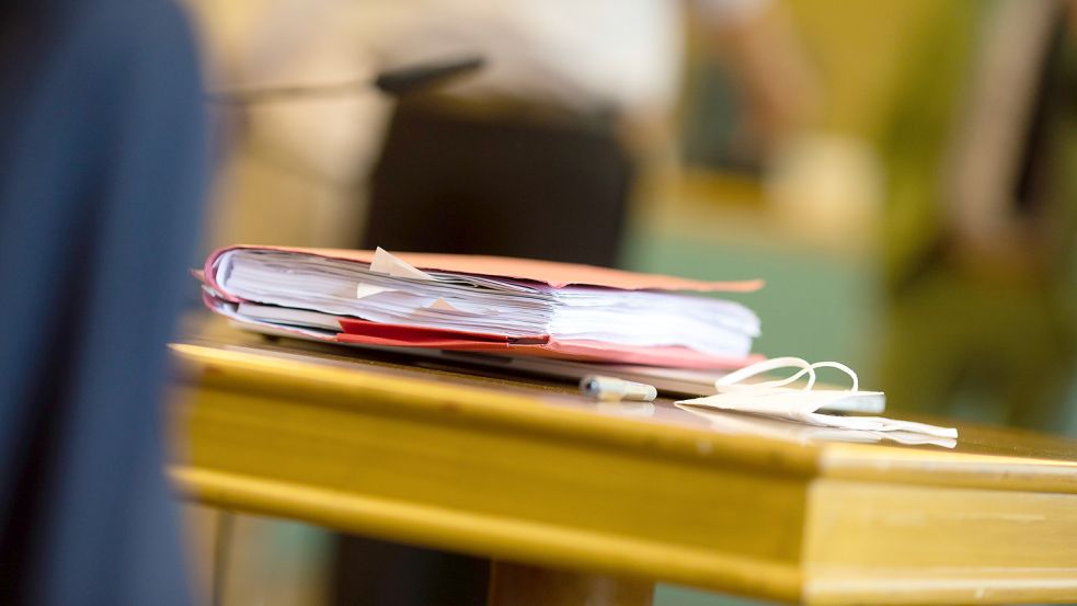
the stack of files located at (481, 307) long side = 12.8 in
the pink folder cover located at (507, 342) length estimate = 12.8 in
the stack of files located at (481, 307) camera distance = 45.0 in
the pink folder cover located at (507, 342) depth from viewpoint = 44.8 in
